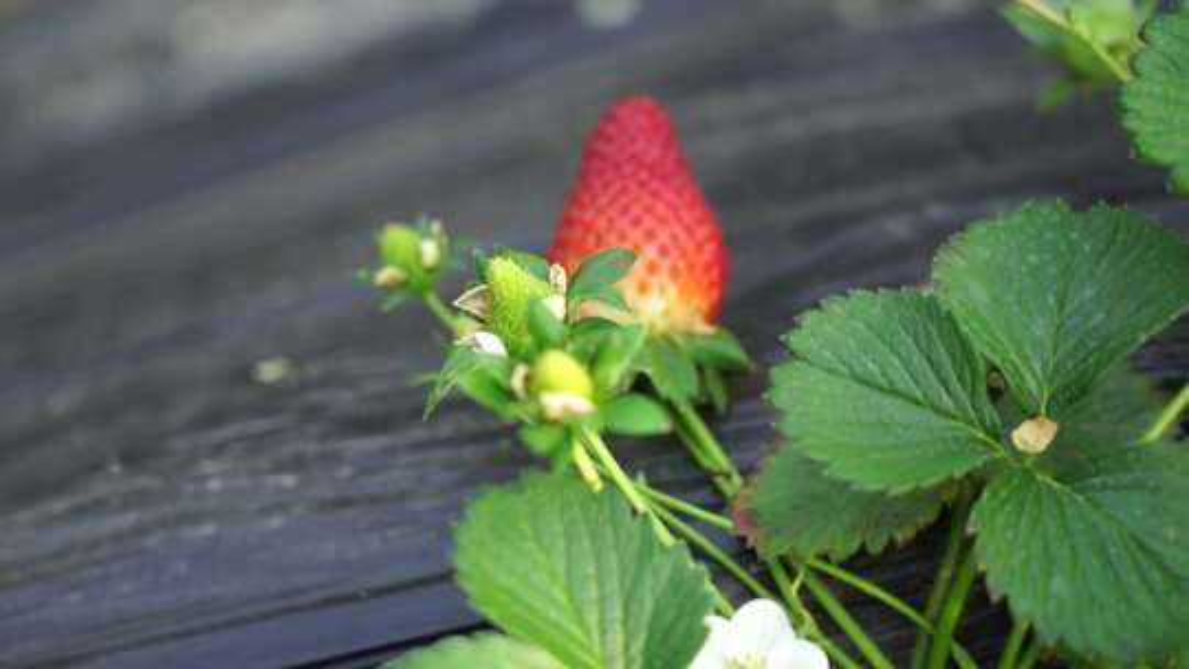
size winner the ripe red strawberry at 646,218 or the unripe green strawberry at 511,300:
the ripe red strawberry
the small green leaflet at 886,392 - width:
4.5 cm
the ripe red strawberry at 646,218 aperture needed:
3.9 cm
